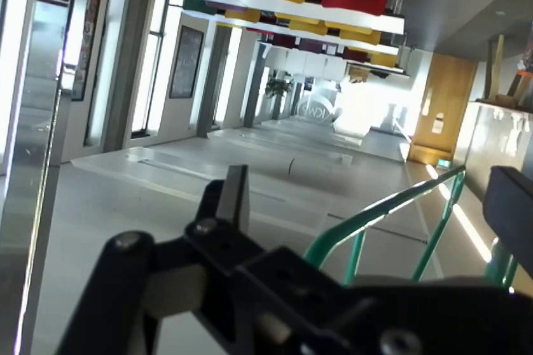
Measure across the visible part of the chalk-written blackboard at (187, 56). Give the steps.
Physical span ~ 112.2 cm
Edges: (180, 98), (192, 28)
Span in pixels = sqrt((192 - 180)**2 + (98 - 28)**2) = 71 px
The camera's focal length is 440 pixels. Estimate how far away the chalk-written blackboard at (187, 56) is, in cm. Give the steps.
Distance from the camera = focal length * physical span / span in pixels = 440 * 112.2 / 71 = 695.3 cm
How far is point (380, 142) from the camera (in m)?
7.793
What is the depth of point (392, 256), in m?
4.366
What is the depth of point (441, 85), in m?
7.714
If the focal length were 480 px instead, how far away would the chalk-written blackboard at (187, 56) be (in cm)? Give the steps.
Distance from the camera = focal length * physical span / span in pixels = 480 * 112.2 / 71 = 758.5 cm
